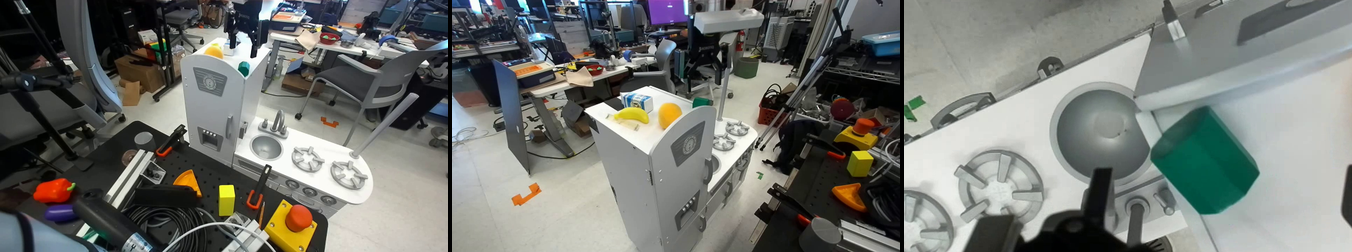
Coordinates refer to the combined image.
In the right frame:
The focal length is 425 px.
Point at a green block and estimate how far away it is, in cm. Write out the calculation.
Pixel: (1204, 162)
Edge pixels: (1173, 124), (1237, 201)
Size in the image = sqrt((1237 - 1173)**2 + (201 - 124)**2) = 100 px
Actual size ~ 5.0 cm
Depth = focal length * actual size / size in the image = 425 * 5.0 / 100 = 21.2 cm
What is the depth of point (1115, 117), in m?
0.639
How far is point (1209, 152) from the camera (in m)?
0.196
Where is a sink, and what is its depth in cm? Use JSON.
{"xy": [1100, 130], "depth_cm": 65.3}
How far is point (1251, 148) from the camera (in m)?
0.231
